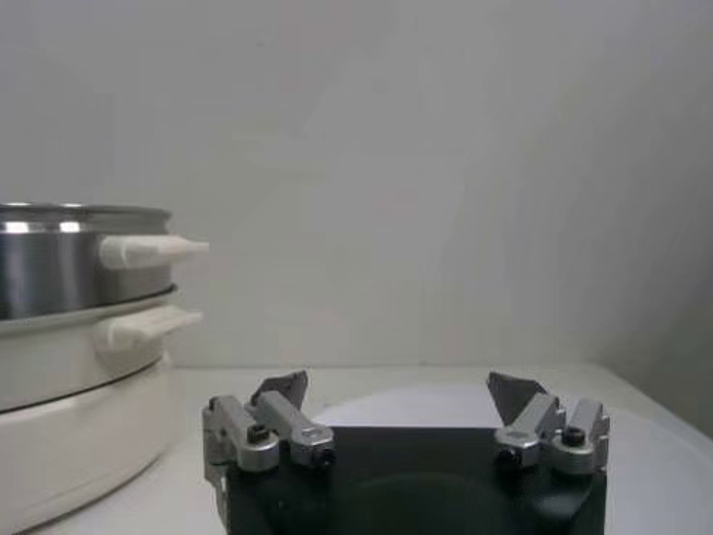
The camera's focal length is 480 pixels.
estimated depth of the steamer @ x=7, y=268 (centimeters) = 31.1
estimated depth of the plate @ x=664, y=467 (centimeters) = 35.4
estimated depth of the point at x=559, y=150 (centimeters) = 67.0
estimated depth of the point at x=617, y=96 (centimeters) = 65.6
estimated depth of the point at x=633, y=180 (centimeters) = 66.7
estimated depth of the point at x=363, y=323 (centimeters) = 71.3
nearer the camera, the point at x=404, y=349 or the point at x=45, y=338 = point at x=45, y=338
